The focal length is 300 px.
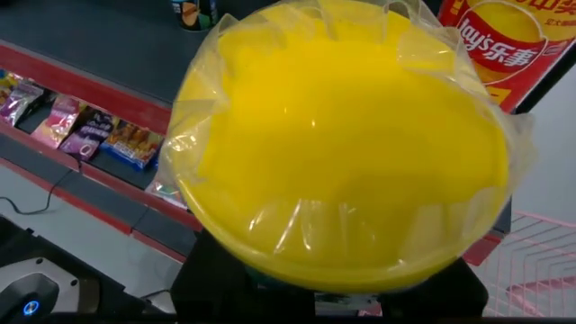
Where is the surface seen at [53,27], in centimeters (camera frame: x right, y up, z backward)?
(-36.7, 21.5, -46.5)

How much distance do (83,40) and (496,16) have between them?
0.518 m

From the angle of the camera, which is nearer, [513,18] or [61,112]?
[513,18]

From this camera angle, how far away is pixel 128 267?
1.138m

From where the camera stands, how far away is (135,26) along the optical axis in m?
0.466

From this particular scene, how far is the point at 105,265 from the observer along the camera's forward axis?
3.773 feet

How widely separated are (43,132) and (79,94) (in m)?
0.620

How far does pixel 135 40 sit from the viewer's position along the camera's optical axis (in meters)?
0.444

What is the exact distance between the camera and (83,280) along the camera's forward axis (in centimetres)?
36.4

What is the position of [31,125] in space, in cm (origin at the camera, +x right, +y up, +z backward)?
(-77.1, 11.4, -89.3)

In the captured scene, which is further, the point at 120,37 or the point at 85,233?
the point at 85,233

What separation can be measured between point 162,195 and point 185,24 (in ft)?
1.488

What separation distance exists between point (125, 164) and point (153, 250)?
503mm

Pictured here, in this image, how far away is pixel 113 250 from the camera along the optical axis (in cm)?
117.2

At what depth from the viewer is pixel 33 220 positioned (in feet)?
4.130

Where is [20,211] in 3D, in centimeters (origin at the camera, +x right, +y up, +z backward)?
(-115.4, -20.8, -128.2)

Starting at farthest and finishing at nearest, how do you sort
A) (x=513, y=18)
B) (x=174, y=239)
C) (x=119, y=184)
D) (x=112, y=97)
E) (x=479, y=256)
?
(x=174, y=239) → (x=119, y=184) → (x=112, y=97) → (x=479, y=256) → (x=513, y=18)

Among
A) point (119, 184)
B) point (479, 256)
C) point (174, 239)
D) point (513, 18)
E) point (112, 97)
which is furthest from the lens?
point (174, 239)

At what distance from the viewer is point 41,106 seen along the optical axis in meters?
0.938

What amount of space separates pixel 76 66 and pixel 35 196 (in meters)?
1.246

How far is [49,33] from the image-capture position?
0.455m

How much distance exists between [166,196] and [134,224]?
1.634ft

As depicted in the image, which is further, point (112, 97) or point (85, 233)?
point (85, 233)
